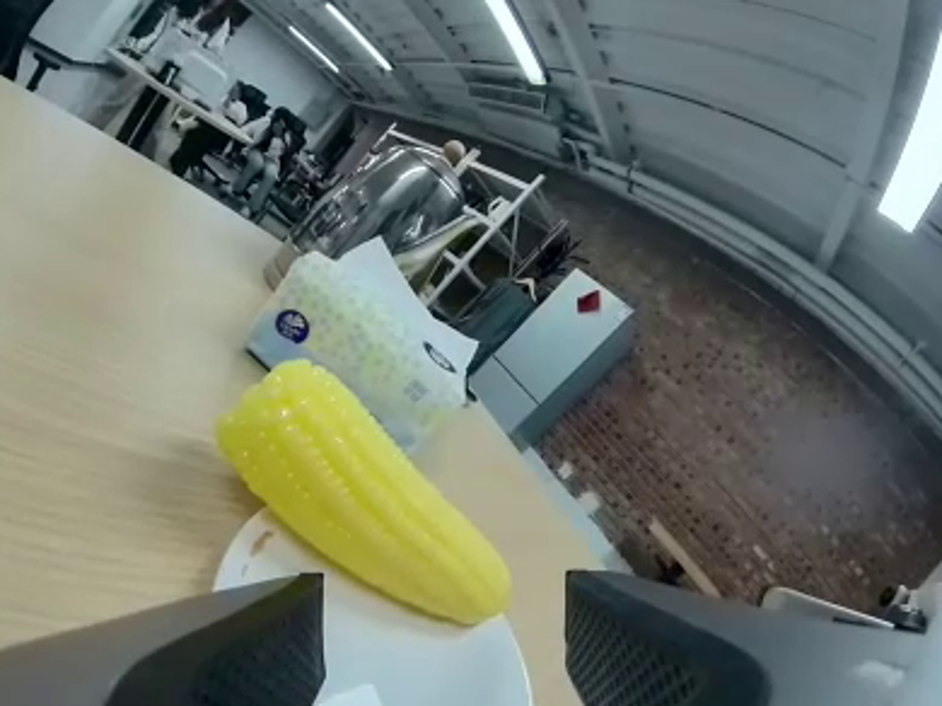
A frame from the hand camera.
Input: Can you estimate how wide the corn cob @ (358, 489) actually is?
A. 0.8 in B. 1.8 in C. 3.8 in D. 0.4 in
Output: B
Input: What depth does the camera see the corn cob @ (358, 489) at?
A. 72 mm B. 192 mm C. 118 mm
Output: C
